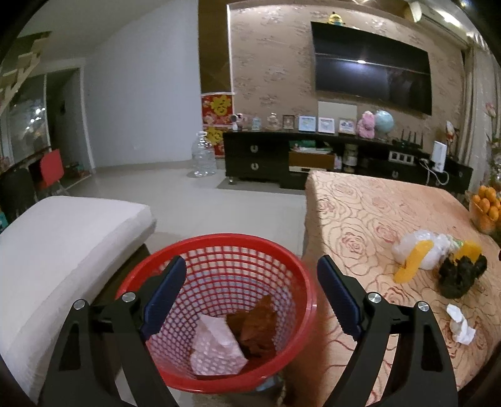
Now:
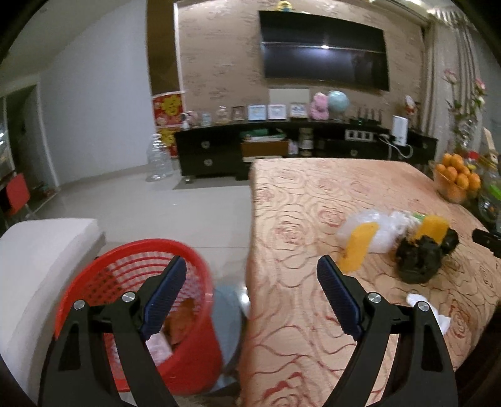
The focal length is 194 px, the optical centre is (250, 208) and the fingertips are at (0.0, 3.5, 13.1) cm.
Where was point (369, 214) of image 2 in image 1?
[423, 234]
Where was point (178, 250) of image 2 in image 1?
[265, 247]
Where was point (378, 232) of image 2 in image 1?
[430, 250]
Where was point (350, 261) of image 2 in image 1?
[406, 274]
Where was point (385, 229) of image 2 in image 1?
[435, 248]
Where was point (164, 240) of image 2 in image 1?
[248, 236]
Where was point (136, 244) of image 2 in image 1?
[213, 237]
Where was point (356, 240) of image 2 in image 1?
[415, 255]
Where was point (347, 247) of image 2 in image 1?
[404, 261]
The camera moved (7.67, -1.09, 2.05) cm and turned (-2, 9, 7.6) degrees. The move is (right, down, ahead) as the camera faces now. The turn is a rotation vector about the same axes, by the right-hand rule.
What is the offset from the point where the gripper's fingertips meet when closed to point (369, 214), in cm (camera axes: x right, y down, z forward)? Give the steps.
In image 1: (423, 234)
Lens distortion: too large to triangulate
Depth by eye ≈ 24.8 cm
Right of the camera ≈ 17.5 cm
Down from the camera ≈ 1.0 cm
Offset = (right, down, depth) − fingertips = (17.5, 1.0, 24.8) − (0.0, 3.5, 13.1) = (17.5, -2.5, 11.7) cm
Between the fingers? no
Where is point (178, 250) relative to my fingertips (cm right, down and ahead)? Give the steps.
In image 1: (265, 247)
Lens distortion: too large to triangulate
Depth by eye ≈ 22.2 cm
Right of the camera ≈ -8.9 cm
Down from the camera ≈ 5.1 cm
Offset = (right, down, depth) − fingertips = (-8.9, 5.1, 22.2) − (0.0, 3.5, 13.1) = (-8.9, 1.6, 9.1) cm
Between the fingers? no
